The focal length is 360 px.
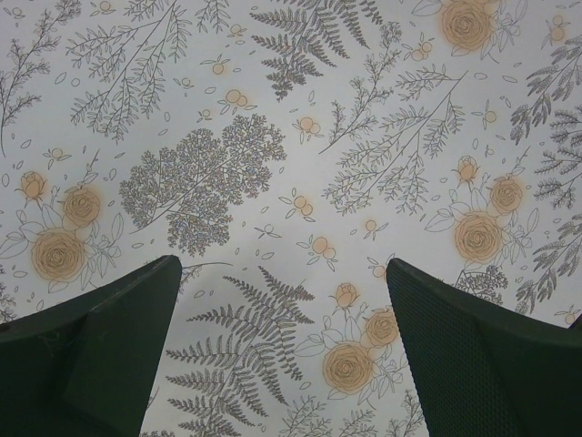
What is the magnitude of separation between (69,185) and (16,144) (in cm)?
4.9

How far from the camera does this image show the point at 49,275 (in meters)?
0.265

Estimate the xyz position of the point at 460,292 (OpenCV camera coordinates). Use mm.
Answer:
(52, 21, 105)

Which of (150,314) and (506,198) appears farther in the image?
(506,198)

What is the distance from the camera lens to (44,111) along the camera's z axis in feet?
0.866

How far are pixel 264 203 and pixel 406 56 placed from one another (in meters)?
0.162

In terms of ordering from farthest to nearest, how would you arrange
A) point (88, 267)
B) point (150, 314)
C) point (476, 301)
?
point (88, 267)
point (150, 314)
point (476, 301)

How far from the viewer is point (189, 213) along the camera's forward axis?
0.271 meters

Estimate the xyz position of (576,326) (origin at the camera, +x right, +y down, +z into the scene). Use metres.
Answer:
(0.241, 0.086, 0.290)

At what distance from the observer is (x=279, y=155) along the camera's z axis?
0.274 meters

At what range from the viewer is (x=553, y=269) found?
0.288m

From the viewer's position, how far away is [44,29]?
264 millimetres

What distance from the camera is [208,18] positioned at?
0.271 meters

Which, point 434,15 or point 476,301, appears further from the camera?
point 434,15

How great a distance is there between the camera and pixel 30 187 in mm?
264

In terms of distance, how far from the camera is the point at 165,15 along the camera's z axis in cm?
26.9

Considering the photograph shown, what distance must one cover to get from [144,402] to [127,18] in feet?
0.890

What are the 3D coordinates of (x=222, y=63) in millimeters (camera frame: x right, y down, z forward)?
(-47, -121, 272)

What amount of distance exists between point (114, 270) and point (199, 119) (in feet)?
0.430

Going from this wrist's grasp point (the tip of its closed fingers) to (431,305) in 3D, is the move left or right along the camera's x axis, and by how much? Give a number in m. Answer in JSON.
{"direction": "right", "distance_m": 0.045}

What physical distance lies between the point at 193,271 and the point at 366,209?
0.142 meters

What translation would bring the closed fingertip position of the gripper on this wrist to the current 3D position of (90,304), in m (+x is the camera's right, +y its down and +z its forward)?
(-0.049, 0.004, -0.057)

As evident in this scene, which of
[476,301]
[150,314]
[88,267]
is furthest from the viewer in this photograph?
[88,267]

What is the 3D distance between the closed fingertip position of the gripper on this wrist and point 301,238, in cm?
12.7

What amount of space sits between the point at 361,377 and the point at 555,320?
16.7 cm

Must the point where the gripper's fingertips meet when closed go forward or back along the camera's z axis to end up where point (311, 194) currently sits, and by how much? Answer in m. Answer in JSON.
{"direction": "forward", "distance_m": 0.127}
